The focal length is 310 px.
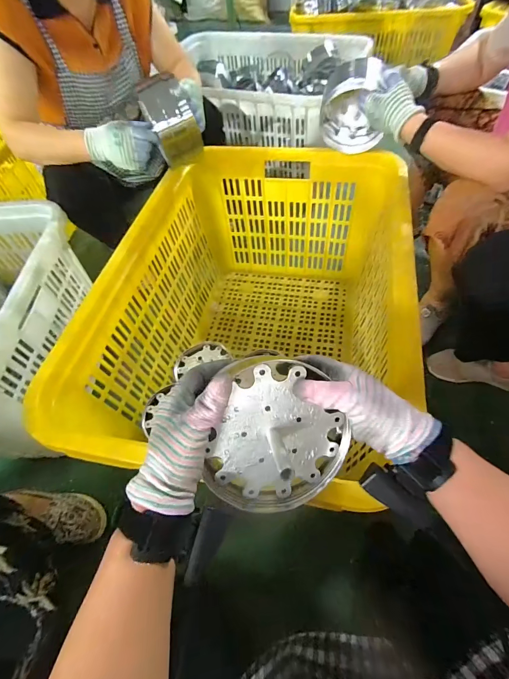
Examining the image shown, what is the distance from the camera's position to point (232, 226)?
3.414ft

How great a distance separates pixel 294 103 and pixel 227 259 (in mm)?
544

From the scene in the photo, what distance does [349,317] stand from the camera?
3.262 feet

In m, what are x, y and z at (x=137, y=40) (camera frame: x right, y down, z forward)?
(-0.310, -0.794, 0.856)

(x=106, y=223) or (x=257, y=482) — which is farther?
(x=106, y=223)

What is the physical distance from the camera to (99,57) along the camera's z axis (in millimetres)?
813

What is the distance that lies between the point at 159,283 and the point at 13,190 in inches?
29.07

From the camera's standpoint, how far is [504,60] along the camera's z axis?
29.53 inches

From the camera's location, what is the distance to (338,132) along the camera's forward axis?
0.802 m

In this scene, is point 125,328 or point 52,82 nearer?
point 125,328

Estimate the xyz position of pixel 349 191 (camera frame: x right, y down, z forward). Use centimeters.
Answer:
(26.5, -41.0, 86.2)

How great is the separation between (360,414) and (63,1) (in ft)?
3.520

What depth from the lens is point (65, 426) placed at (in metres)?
0.511

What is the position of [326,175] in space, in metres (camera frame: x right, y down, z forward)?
(0.199, -0.444, 0.849)

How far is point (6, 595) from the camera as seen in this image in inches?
16.52

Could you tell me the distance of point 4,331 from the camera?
57.7 cm

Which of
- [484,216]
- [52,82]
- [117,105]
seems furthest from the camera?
[117,105]

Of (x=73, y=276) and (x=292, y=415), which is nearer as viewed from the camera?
(x=292, y=415)

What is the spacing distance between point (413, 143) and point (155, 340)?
0.713 metres

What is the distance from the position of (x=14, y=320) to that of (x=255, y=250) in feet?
2.380

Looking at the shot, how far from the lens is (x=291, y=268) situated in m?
1.119

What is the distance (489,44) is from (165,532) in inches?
47.24

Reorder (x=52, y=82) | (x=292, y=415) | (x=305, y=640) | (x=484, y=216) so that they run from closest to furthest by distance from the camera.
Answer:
(x=292, y=415) → (x=305, y=640) → (x=484, y=216) → (x=52, y=82)
